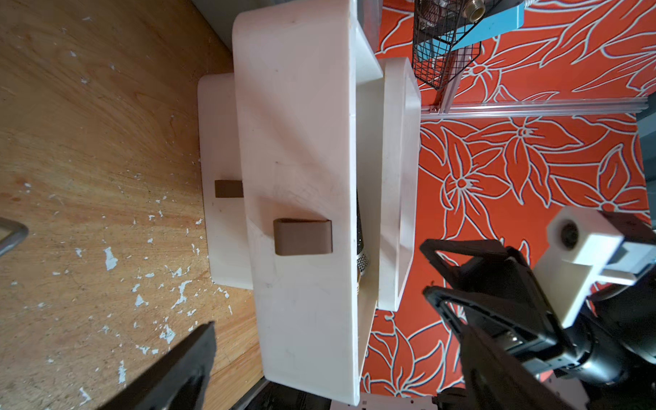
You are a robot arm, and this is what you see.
distance from camera to the spot at (235, 45)? Answer in a sentence.
The distance from the camera to the spot at (235, 45) is 147 mm.
Along the viewing direction, how far away is the spot at (397, 210)? Answer in a sentence.
From the lens, the spot at (397, 210) is about 260 mm away.
Tell me which of the spot at (353, 118) and the spot at (556, 356) is more distant from the lens. Answer in a sentence.
Seen from the camera, of the spot at (353, 118) and the spot at (556, 356) the further one is the spot at (556, 356).
How far from the camera would you say the spot at (223, 360) is? Answer in a sentence.
The depth of the spot at (223, 360) is 379 mm.
distance from camera to the spot at (169, 90)? Answer in a sentence.
The spot at (169, 90) lies at roughly 266 mm from the camera.
